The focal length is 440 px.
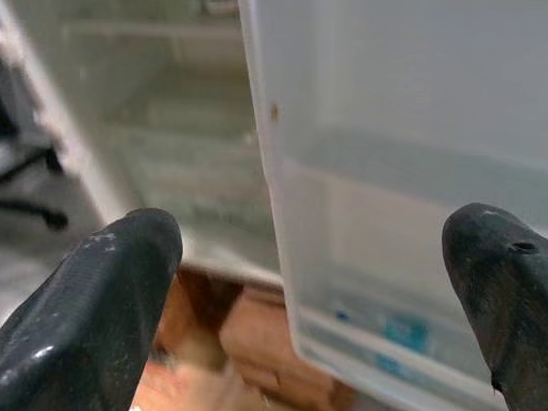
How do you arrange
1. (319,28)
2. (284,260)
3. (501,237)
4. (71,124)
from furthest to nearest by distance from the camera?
(71,124) → (284,260) → (319,28) → (501,237)

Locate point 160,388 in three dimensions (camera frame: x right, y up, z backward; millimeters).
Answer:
(-239, -383, -906)

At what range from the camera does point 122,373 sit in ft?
0.232

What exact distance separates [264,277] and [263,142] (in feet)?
1.498

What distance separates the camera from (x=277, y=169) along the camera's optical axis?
0.393m

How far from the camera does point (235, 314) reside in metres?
0.799

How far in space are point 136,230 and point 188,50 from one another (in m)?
0.911

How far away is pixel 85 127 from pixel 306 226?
491 millimetres

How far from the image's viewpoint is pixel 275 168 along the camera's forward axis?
1.287 feet

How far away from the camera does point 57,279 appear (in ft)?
0.219

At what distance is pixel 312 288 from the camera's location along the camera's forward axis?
1.763 feet

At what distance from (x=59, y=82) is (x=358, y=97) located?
0.533m

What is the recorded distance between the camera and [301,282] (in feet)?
1.678

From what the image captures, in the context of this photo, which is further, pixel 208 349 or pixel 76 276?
pixel 208 349

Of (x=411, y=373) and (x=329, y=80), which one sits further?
(x=411, y=373)

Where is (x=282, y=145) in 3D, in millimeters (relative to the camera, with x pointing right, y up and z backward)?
(7, 53, -378)

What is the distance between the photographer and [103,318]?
0.211ft

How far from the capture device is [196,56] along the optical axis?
36.18 inches

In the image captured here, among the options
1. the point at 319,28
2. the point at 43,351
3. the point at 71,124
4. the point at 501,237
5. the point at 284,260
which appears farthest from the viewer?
the point at 71,124

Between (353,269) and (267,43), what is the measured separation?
334mm

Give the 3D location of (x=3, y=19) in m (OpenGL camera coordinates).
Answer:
(-0.367, 0.253, -0.592)

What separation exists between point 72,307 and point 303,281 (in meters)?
0.462

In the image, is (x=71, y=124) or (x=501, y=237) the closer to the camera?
(x=501, y=237)
